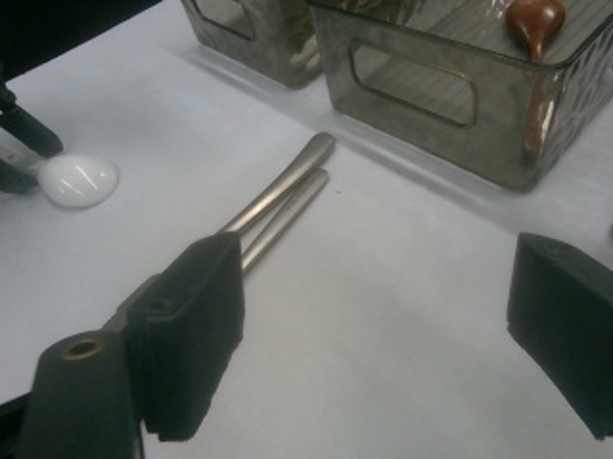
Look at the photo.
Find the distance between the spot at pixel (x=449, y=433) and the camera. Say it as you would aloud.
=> One hundred fifty-seven millimetres.
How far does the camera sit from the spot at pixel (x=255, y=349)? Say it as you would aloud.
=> One hundred ninety-nine millimetres.
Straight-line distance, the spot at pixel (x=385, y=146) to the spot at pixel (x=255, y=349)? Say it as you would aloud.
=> One hundred forty-six millimetres.
